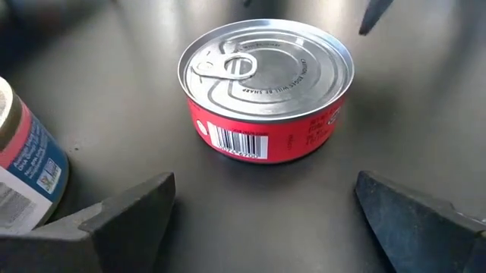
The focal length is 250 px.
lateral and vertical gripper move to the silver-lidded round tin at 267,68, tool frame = Right 0.001 m, up 0.047 m.
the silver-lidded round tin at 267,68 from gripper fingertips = 0.054 m.
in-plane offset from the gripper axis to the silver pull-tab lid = Left 0.027 m, up 0.047 m.
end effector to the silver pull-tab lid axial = 0.028 m.
